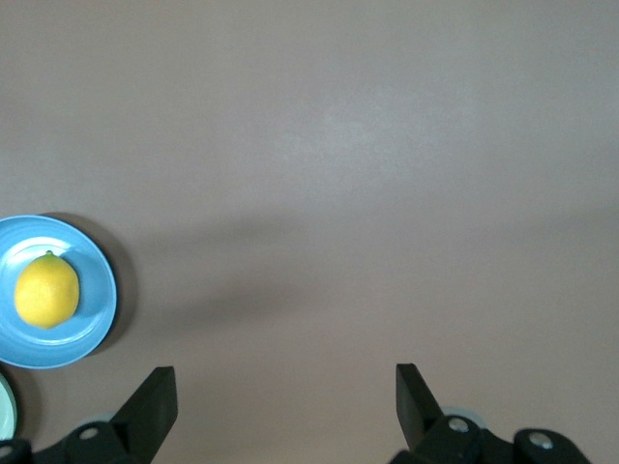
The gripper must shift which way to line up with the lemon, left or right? left
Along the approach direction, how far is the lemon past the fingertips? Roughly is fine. 27 cm
